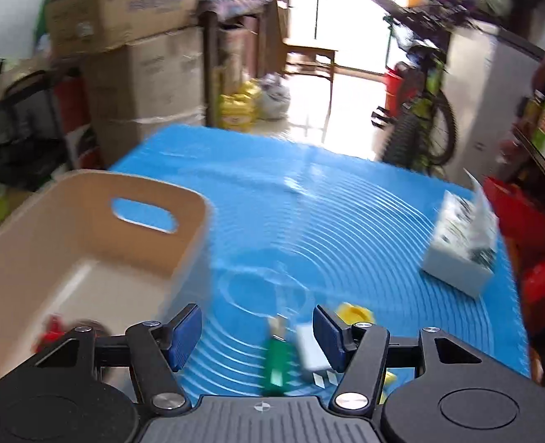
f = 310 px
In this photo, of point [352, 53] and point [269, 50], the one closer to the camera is point [269, 50].
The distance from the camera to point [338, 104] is 2.09 m.
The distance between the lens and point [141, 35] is 0.77 m.
